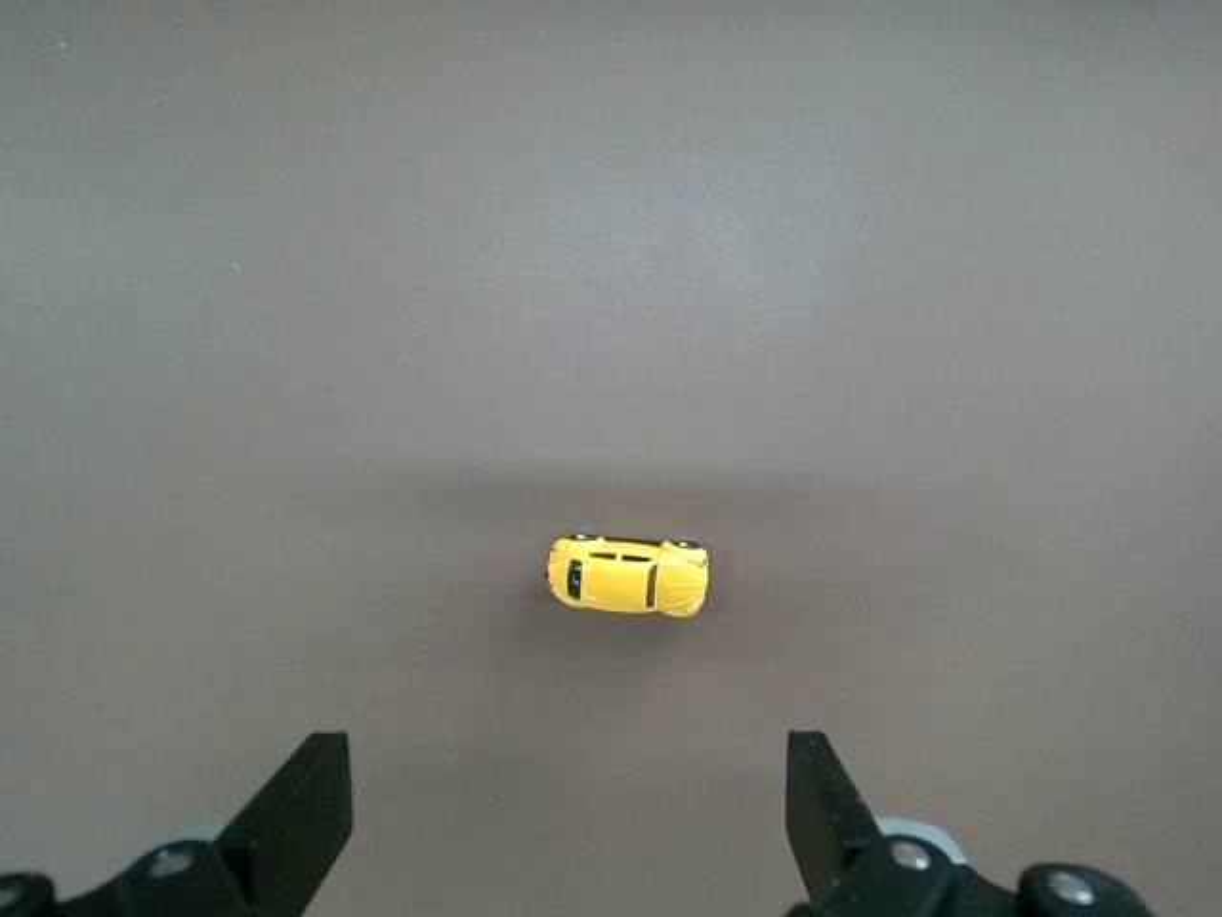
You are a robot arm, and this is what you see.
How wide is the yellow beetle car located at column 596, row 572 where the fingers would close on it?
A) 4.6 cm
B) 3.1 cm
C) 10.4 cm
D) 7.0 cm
A)
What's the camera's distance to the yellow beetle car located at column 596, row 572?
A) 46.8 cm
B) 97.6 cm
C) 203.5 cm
A)
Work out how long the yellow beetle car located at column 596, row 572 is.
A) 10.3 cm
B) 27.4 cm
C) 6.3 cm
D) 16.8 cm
A)
